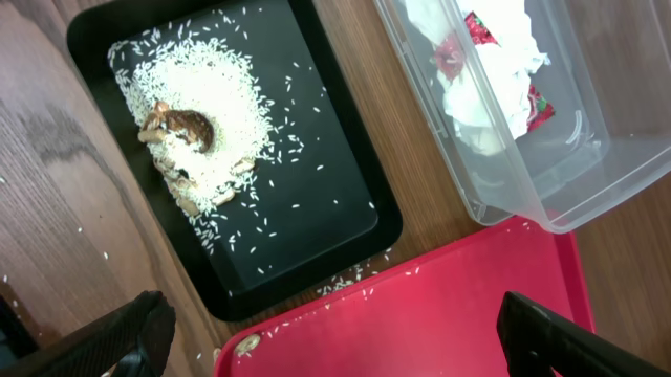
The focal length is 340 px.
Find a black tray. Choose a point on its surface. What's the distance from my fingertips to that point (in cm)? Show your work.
Where the fingertips would meet: at (332, 309), depth ≈ 9.5 cm
Black tray: at (331, 235), depth ≈ 34.0 cm
Forward = object depth - fingertip depth = 34.0 - 9.5 = 24.5 cm
Right of the fingertips ≈ -0.3 cm
Down from the fingertips ≈ 1.2 cm
Straight-line distance = √(forward² + right² + down²) = √(24.5² + (-0.3)² + 1.2²) = 24.5 cm
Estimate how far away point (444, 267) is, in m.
0.367
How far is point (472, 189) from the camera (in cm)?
36.1
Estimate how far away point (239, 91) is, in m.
0.311
